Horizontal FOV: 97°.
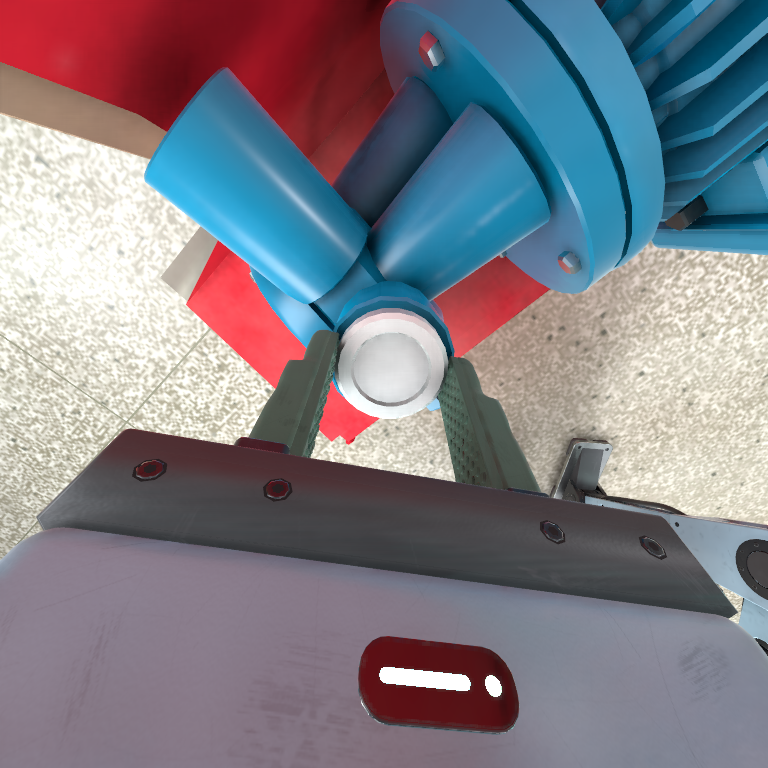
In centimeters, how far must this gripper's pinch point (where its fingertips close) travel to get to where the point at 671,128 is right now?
16.6

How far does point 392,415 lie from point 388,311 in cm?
4.6

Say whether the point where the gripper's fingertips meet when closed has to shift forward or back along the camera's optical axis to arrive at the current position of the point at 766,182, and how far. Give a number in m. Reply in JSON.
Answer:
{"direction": "forward", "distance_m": 0.033}

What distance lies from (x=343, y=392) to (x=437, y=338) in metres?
0.047

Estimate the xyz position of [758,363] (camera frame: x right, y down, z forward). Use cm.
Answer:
(80.2, -4.4, 72.9)

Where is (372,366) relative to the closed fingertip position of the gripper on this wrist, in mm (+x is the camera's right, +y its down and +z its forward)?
(-8, 2, -7)

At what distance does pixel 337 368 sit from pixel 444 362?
4.5 cm

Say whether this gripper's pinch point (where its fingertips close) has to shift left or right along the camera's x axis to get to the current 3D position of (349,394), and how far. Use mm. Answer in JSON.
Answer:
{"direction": "left", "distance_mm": 18}

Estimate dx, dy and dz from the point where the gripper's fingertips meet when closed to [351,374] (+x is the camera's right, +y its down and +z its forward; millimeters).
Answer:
(-17, 5, -8)

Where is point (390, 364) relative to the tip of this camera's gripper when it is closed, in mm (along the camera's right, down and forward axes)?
(0, 1, -7)

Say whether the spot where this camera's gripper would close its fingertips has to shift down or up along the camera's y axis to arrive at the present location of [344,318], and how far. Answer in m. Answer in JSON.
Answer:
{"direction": "up", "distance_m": 0.019}

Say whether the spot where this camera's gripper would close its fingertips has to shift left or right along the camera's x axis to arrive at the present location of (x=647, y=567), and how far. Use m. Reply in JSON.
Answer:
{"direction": "right", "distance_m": 0.044}

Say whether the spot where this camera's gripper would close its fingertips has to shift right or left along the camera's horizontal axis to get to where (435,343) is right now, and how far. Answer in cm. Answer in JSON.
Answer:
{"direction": "right", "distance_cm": 1.8}

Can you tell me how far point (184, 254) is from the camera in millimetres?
353

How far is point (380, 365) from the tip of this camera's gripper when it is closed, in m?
0.009

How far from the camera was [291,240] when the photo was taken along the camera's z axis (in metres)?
0.157

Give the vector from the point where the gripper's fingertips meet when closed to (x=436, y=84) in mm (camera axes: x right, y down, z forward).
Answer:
(25, -149, 27)

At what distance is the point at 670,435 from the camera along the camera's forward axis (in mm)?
803

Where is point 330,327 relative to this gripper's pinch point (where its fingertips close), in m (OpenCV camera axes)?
(-0.033, -0.022, 0.038)

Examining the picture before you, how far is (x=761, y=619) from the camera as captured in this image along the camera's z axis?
41.9cm
